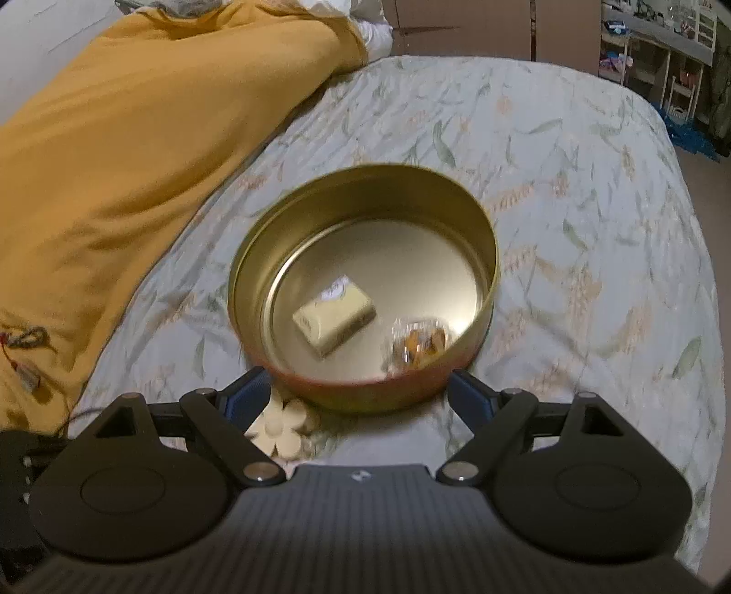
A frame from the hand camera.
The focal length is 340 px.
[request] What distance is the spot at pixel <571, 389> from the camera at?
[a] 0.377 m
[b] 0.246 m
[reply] b
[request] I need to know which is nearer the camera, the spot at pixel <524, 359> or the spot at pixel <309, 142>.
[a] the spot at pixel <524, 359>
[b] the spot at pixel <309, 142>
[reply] a
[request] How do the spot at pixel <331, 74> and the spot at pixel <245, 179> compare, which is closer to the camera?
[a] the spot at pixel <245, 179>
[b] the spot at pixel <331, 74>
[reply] a
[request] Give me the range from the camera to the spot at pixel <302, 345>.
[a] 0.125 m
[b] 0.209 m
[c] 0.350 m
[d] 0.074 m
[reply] c
